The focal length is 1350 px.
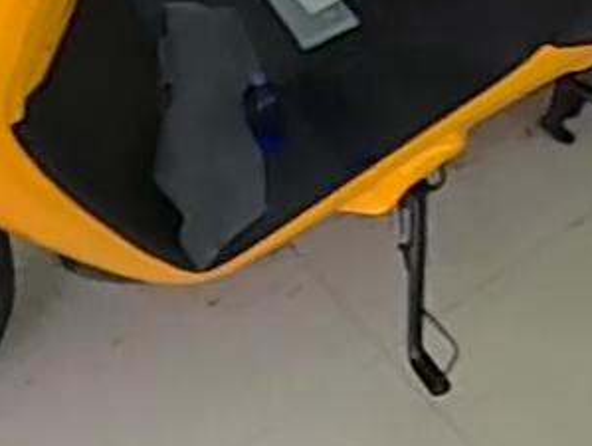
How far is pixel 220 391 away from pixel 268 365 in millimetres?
60

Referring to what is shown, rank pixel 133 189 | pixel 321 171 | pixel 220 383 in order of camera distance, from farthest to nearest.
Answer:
pixel 220 383
pixel 321 171
pixel 133 189

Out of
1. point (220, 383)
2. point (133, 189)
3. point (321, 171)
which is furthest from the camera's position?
point (220, 383)

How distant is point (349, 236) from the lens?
1.55 metres

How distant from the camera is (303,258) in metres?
1.55

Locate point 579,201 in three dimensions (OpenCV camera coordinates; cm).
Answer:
(34.1, -2.6, 162.0)

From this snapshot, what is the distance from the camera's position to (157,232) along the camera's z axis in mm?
1196

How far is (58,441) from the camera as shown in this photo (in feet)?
4.89

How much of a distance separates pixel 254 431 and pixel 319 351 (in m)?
0.11

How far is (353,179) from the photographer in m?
1.32

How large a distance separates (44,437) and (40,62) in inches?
25.94

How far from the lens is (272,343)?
1.54 m

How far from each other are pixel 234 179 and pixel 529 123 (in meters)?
0.57

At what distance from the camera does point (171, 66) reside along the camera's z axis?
124.3 cm

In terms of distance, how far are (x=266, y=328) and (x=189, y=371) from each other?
0.10 meters

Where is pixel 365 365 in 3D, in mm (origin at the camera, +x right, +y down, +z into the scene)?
(78, 159, 1527)

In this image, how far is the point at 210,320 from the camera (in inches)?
61.08

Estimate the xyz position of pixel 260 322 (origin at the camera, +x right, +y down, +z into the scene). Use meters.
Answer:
(-0.040, 0.112, 1.548)

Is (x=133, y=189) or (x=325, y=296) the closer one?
(x=133, y=189)

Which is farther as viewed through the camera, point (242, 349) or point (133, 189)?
point (242, 349)

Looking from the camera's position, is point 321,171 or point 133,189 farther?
point 321,171

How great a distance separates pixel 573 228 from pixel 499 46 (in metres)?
0.35

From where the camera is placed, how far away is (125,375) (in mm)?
1525
